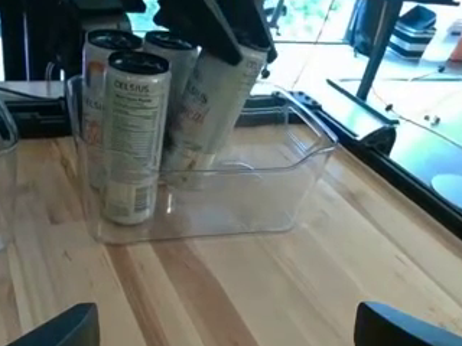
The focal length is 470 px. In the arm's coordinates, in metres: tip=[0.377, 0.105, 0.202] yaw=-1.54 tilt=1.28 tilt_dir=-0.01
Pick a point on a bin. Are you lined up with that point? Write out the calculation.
Bin: pixel (217, 208)
Spot straight below the gripper: below the picture
Gap right in the picture ~ 0.042 m
Gap up in the picture ~ 0.332 m
Picture right, in the arm's axes = (cos(yaw), sin(yaw)) = (cos(-1.54), sin(-1.54)) = (0.031, -1.000)
Picture up, in the arm's axes = (-sin(yaw), cos(yaw)) = (1.000, 0.031)
Move = gap right * picture right + gap up * picture up = 0.042 * (0.031, -1.000) + 0.332 * (1.000, 0.031) = (0.333, -0.032) m
New position = tip + move = (0.377, 0.105) + (0.333, -0.032) = (0.710, 0.073) m
Distance to move = sqrt(0.333**2 + (-0.032)**2) = 0.335 m
Lined up (within 0.02 m)? 0.335 >= 0.02, so no
